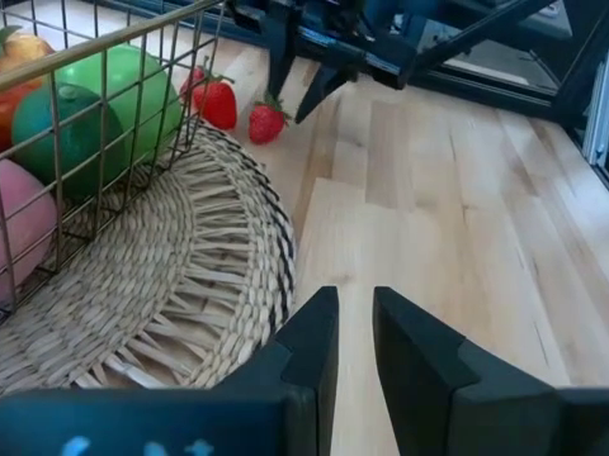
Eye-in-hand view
Q: Please report the distance between the lens and the basket at x=99, y=152.
A: Its depth is about 8.7 inches.
Q: Which has more distance from the camera: the point at x=310, y=19 or the point at x=50, y=278?
A: That would be the point at x=310, y=19.
Q: i need the depth for the point at x=537, y=222
A: Around 14.3 inches.
Q: How far apart, point to point, are the basket at x=99, y=152 and the rough woven mat at x=189, y=304?
A: Around 3.7 inches.
Q: Can you estimate how far the point at x=500, y=142 is from the point at x=212, y=82?
A: Around 13.3 inches.
